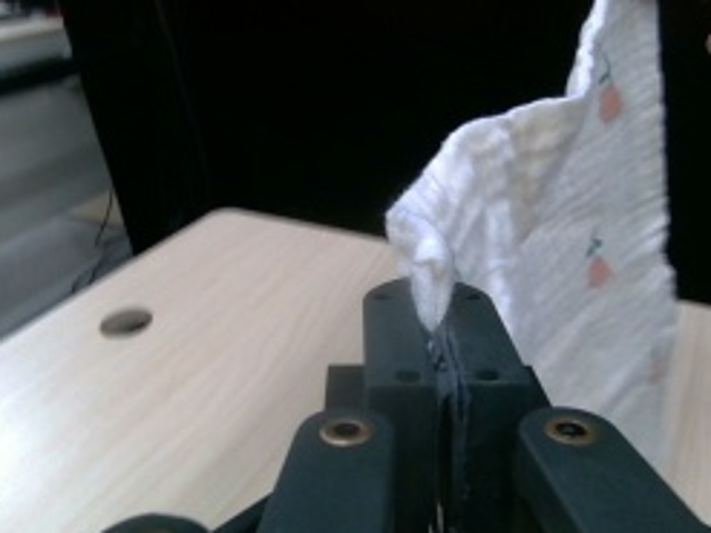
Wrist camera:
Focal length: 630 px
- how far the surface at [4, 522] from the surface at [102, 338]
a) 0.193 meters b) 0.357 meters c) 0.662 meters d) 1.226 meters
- a)
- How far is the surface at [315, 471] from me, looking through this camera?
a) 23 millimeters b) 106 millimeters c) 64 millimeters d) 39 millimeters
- c)
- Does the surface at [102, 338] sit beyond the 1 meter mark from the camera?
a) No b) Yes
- a)
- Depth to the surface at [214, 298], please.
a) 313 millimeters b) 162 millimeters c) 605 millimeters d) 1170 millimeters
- c)
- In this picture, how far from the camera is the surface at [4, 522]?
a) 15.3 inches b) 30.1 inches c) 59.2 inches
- a)
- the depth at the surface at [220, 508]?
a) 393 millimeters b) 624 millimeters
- a)
